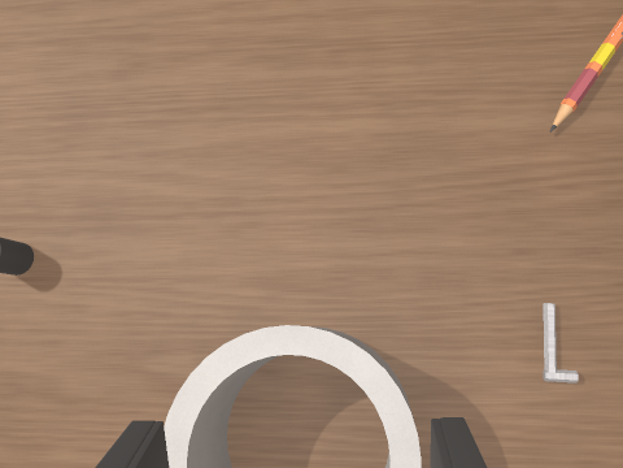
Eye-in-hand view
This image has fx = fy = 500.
estimated 3D distance, the hex key at (552, 350) to the surface at (482, 386):
35 mm.
estimated depth of the surface at (595, 122):
240 mm.
the pencil at (600, 60) distance to camera:
239 mm.
the hex key at (552, 350) camera distance:
220 mm.
depth to the surface at (409, 60):
261 mm.
